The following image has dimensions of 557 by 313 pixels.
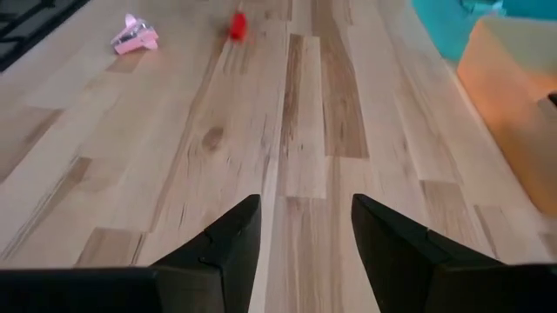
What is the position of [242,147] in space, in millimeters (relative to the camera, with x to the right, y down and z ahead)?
(-38, -9, 272)

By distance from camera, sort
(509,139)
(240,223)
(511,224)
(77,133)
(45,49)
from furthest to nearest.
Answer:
(45,49)
(509,139)
(77,133)
(511,224)
(240,223)

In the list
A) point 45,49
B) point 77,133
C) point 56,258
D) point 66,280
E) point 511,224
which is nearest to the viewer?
point 66,280

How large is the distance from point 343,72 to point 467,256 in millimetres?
333

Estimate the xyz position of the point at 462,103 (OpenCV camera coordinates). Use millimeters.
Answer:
(221, -65, 344)

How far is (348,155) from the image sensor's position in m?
0.277

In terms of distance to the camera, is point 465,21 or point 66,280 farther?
point 465,21

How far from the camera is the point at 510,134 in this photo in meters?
0.288

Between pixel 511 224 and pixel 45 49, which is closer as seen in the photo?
pixel 511 224

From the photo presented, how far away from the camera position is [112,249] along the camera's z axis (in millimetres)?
201

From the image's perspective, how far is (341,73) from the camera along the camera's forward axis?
36.3 centimetres

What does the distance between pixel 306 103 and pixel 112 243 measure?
0.745 ft

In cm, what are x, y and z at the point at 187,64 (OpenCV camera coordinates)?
(-11.7, -11.3, 34.8)

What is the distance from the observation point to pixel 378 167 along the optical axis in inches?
10.64

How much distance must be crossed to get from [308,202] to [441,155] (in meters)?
0.153

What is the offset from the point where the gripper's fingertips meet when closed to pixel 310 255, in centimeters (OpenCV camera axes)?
(1.0, 5.5, 10.2)

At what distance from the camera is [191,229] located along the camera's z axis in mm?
216

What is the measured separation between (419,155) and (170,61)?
30.8cm

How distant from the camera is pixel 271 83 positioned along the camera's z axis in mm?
338

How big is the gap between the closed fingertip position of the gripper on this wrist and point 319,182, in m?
0.147

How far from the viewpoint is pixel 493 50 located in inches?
12.52

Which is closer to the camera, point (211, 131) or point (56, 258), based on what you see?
point (56, 258)

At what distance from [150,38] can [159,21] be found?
7.4cm

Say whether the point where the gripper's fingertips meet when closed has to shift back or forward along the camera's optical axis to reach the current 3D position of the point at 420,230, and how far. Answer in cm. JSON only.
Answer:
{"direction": "back", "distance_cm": 3.4}

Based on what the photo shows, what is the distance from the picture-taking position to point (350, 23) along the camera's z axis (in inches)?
17.89

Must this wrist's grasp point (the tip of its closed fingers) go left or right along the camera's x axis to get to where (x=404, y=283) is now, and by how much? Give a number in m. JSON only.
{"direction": "right", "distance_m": 0.020}

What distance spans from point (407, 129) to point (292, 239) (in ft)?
0.595
